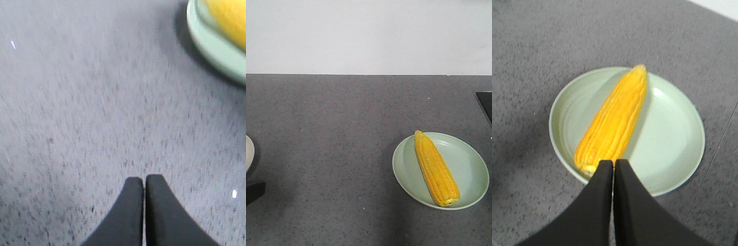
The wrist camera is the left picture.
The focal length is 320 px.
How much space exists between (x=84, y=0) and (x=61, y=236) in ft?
0.973

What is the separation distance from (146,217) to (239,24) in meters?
0.329

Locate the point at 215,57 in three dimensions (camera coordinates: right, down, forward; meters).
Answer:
(0.100, -0.071, 0.343)

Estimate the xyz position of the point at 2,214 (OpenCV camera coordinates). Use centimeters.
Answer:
(-8.3, 6.3, 23.5)

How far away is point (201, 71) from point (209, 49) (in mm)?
32

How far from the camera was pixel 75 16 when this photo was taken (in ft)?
1.278

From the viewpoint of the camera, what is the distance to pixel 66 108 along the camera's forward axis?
30.1 cm

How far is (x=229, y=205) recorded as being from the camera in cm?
26.5

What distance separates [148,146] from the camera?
28.9cm

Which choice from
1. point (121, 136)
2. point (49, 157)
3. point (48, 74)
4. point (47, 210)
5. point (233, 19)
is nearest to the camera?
point (47, 210)

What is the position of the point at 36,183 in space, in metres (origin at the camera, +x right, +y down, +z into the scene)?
(-0.065, 0.045, 0.252)

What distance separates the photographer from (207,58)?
356 millimetres

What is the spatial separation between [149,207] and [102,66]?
0.262m

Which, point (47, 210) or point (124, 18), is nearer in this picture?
point (47, 210)

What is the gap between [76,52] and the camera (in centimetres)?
35.0

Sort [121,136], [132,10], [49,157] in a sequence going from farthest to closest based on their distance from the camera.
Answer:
1. [132,10]
2. [121,136]
3. [49,157]

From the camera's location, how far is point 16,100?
11.75 inches

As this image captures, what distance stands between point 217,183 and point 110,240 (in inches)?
8.50

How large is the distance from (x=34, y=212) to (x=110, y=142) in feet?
0.273

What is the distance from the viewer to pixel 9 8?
377mm

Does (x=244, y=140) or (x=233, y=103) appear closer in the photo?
(x=244, y=140)

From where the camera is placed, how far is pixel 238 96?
0.346 metres

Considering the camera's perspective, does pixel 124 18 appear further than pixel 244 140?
Yes
